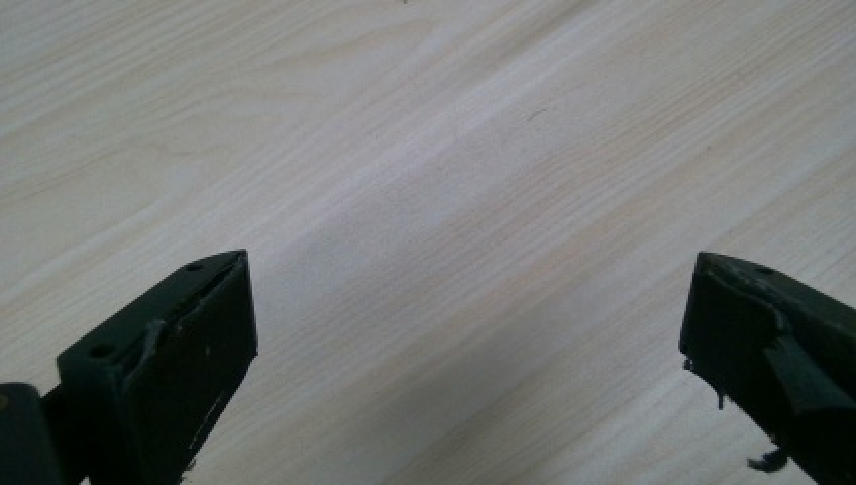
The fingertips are 35 millimeters off the table.
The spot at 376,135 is 0 millimeters above the table.
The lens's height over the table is 147 millimeters.
